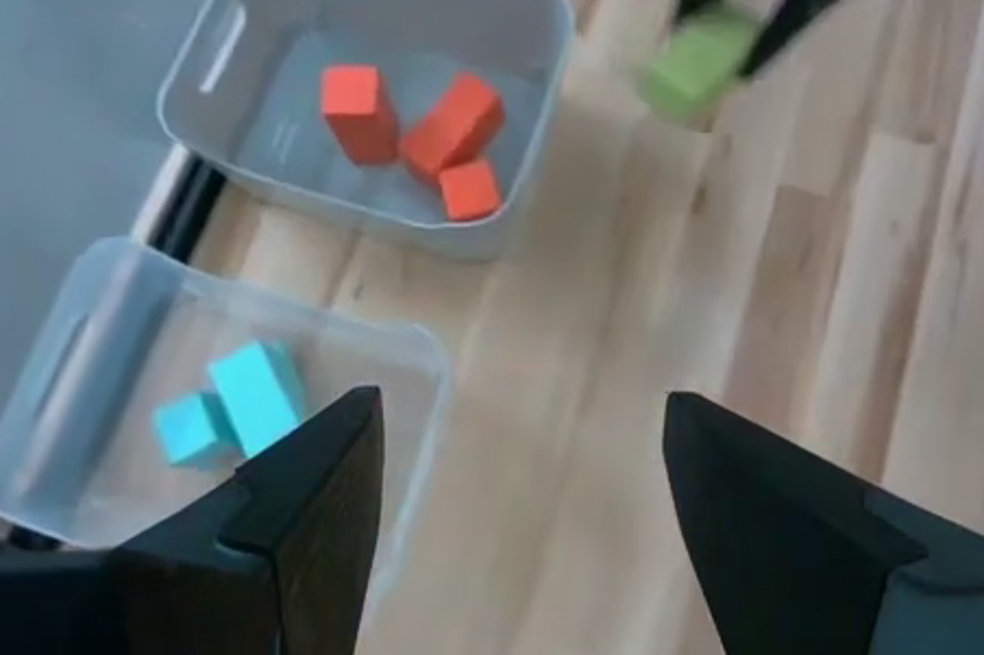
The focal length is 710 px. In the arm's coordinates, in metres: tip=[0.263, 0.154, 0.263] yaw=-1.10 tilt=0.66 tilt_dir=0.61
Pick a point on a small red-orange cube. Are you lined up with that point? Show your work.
Small red-orange cube: at (469, 188)
Spot straight below the gripper: (562, 494)
Offset right in the image ≈ -0.045 m
Offset up in the image ≈ 0.161 m
Image right, in the arm's axes = (cos(yaw), sin(yaw)) = (cos(-1.10), sin(-1.10)) = (0.454, -0.891)
Image up, in the arm's axes = (-sin(yaw), cos(yaw)) = (0.891, 0.454)
Move = offset right × image right + offset up × image up = -0.045 × (0.454, -0.891) + 0.161 × (0.891, 0.454) = (0.123, 0.113) m
New position = tip + move = (0.263, 0.154) + (0.123, 0.113) = (0.386, 0.267) m
Distance to move = √(0.123² + 0.113²) = 0.167 m
Lined up (within 0.02 m)? 0.167 ≥ 0.02, so no
